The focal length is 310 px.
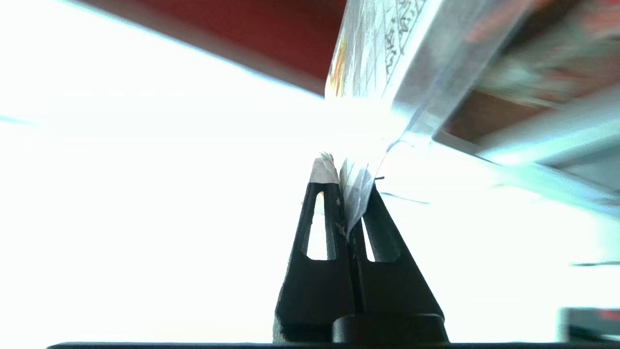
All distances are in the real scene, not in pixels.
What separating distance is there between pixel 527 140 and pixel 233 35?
13.20 inches

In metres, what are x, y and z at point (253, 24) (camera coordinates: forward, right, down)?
(0.291, -0.053, -0.141)

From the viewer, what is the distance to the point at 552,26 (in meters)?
0.318

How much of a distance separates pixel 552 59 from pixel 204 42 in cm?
34.1

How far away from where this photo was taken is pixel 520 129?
0.368 meters

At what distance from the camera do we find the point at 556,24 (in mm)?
315

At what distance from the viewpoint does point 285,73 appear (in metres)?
0.298

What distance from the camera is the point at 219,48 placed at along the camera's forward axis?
0.869ft

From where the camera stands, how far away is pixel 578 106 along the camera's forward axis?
0.327 meters

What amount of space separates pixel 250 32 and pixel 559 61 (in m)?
0.311

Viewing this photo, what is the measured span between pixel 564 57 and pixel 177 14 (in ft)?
1.209

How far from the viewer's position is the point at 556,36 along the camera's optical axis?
0.315 meters

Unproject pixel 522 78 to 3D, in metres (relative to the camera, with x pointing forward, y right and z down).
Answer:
(0.354, 0.241, -0.112)

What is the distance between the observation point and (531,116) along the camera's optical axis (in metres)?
0.365
